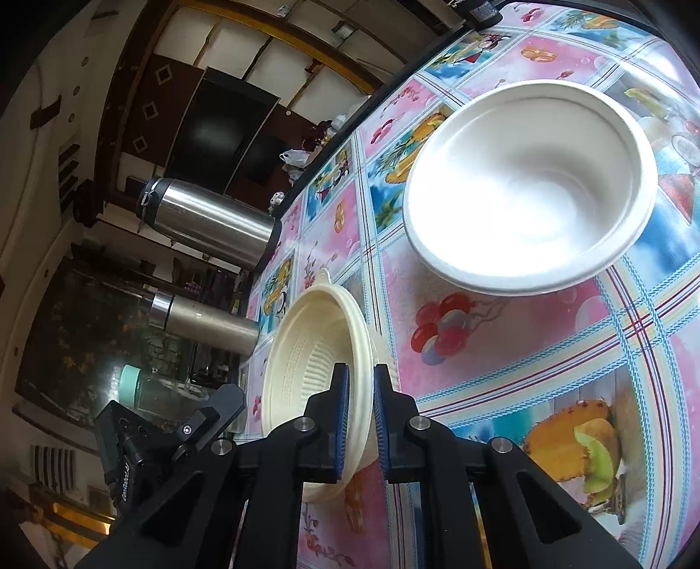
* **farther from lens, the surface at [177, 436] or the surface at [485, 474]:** The surface at [177, 436].
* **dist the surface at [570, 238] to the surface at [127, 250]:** 4.084 m.
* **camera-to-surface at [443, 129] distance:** 0.136 m.
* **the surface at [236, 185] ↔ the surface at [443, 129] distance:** 2.639 m.
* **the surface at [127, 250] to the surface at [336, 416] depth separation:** 2.618 m.
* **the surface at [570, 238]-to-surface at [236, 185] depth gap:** 2.239 m.
